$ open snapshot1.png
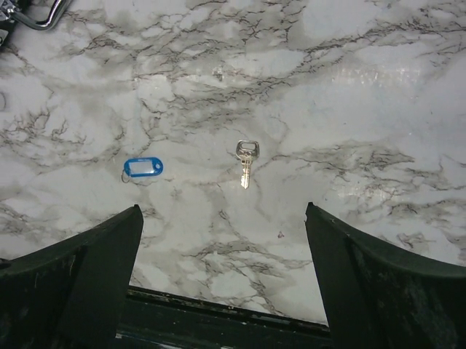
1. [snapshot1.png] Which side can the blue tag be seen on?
left
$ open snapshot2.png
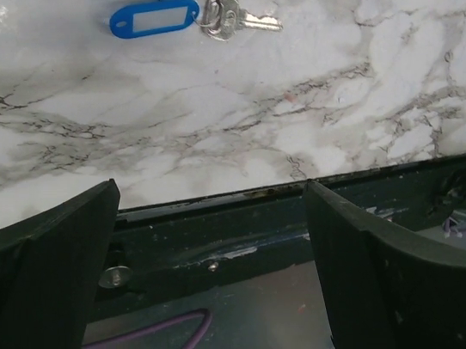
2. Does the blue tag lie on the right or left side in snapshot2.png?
left
